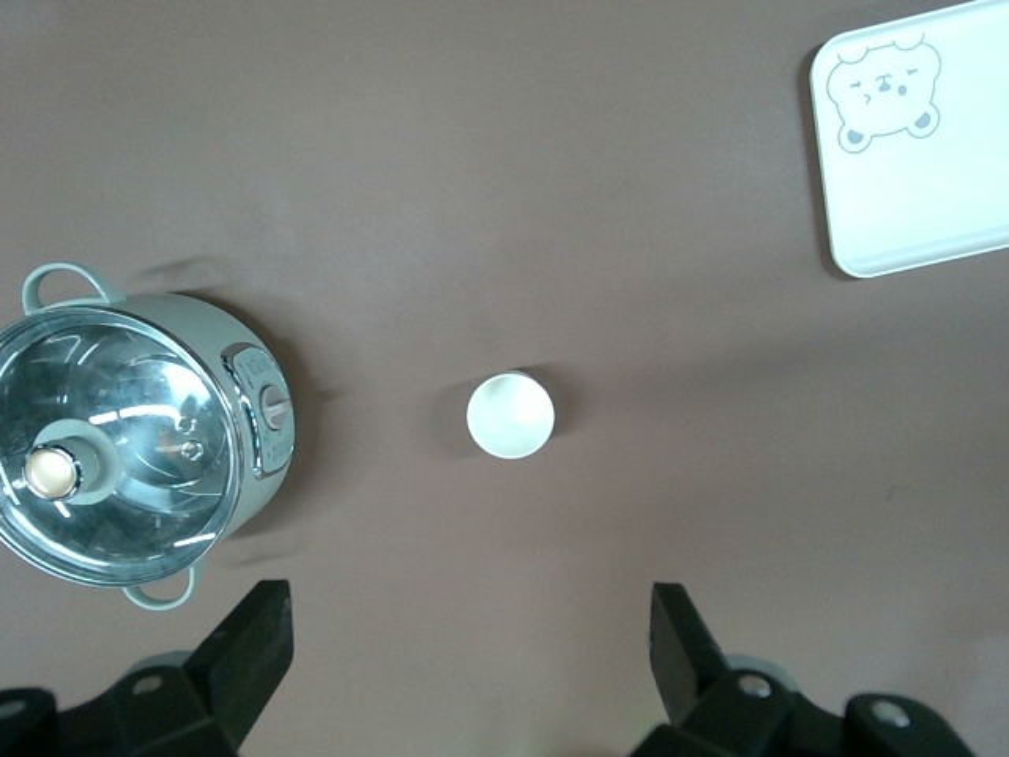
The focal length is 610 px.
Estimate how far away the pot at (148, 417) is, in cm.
53.0
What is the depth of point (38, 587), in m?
0.675
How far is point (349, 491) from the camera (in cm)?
64.6
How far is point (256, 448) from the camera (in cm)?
52.0
